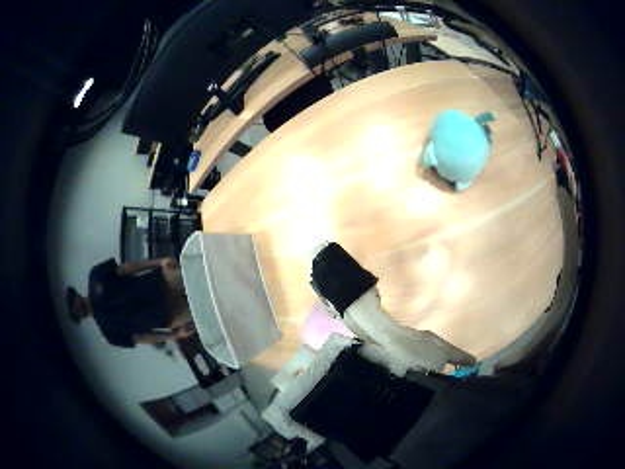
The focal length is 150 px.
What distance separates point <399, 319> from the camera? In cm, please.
23.1 centimeters
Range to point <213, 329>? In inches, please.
14.7 inches
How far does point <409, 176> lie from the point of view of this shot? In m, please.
0.233 meters
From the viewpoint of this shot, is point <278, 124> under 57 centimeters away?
no
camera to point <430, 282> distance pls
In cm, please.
20.9 centimeters
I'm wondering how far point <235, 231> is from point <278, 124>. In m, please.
0.691 meters
